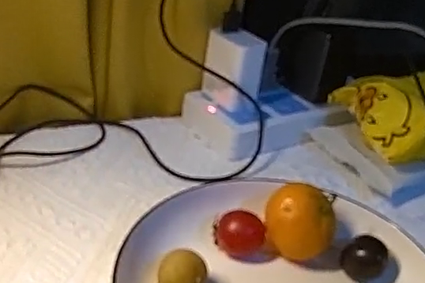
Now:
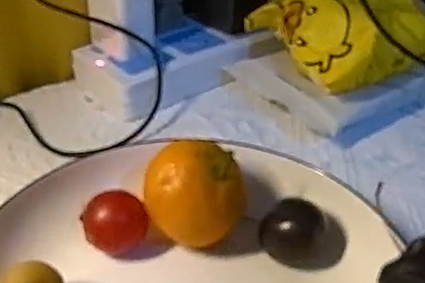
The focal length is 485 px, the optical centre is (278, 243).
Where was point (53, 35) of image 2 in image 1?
[171, 77]
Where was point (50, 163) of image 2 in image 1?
[171, 182]
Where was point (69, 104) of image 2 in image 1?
[177, 137]
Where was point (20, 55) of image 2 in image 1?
[138, 87]
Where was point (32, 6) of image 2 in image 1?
[161, 51]
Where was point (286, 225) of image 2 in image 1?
[361, 253]
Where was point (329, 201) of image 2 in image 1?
[390, 241]
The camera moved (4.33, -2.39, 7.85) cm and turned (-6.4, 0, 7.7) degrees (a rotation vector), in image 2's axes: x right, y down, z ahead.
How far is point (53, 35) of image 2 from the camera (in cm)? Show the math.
Same point in image 1: (171, 77)
Lens distortion: too large to triangulate
Depth by eye: about 27.5 cm
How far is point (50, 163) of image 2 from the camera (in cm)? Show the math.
Same point in image 1: (171, 182)
Lens distortion: too large to triangulate
Depth by eye: about 24.5 cm
